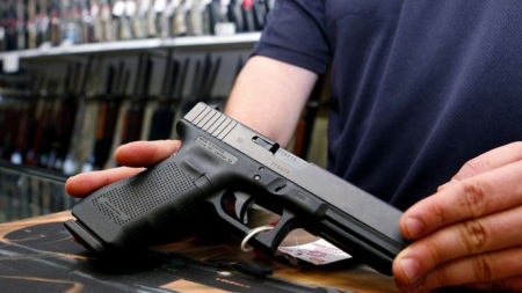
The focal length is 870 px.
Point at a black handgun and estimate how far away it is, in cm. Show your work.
Position in the image: (239, 173)
Edge pixels: (74, 205), (399, 212)
Size in the image = sqrt((399 - 74)^2 + (212 - 205)^2) = 325 px
Real size ≈ 22.6 cm
Depth = focal length * real size / size in the image = 870 * 22.6 / 325 = 60.5 cm
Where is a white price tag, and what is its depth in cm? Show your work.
Position in the image: (316, 253)
Edge pixels: (278, 249), (350, 256)
Size in the image = sqrt((350 - 278)^2 + (256 - 249)^2) = 72 px
Real size ≈ 5.2 cm
Depth = focal length * real size / size in the image = 870 * 5.2 / 72 = 62.8 cm
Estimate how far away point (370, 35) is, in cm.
76.3
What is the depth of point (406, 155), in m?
0.73
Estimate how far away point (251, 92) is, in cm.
80.5
